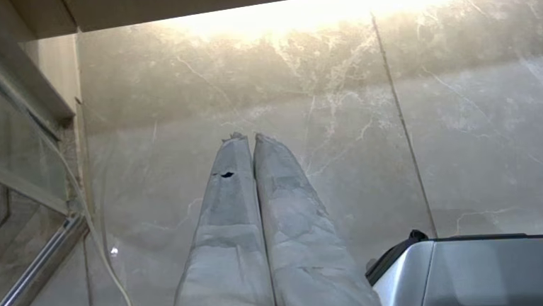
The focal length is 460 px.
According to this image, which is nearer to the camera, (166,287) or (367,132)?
(166,287)

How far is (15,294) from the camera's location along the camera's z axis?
685 mm

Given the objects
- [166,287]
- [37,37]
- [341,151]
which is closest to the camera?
[37,37]

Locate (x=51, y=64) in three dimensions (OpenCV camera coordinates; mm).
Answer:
(-332, -135, 674)

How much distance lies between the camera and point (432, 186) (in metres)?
0.858

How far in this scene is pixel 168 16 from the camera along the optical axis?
0.654 meters

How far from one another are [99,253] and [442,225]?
59.0 centimetres

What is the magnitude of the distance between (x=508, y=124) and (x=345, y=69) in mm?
308

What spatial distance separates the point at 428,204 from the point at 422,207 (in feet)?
0.043

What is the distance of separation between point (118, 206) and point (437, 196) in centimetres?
55.7

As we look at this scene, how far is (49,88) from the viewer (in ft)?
2.173

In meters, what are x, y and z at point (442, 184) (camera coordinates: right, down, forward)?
(0.297, 0.057, 0.860)

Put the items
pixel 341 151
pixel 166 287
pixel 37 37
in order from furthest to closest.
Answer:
pixel 341 151 → pixel 166 287 → pixel 37 37

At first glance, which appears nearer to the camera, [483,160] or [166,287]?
[166,287]

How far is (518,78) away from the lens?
940 mm

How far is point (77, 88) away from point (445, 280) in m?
0.663

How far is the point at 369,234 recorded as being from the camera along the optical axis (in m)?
0.819

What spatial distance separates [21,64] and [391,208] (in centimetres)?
62.9

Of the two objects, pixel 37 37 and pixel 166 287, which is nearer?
pixel 37 37

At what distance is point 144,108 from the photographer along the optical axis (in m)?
0.843

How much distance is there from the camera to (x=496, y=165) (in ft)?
2.895

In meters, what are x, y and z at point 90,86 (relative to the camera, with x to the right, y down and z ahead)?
(-0.338, -0.125, 0.844)

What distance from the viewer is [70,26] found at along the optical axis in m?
0.621
